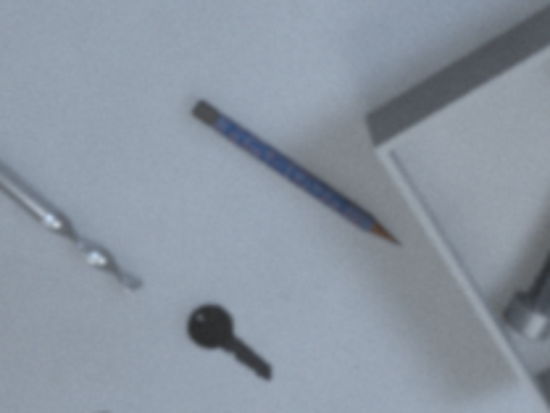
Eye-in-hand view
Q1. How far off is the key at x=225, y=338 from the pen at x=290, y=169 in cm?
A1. 8.0

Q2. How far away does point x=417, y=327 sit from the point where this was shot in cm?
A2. 30.2

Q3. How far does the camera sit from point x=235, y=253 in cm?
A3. 29.3

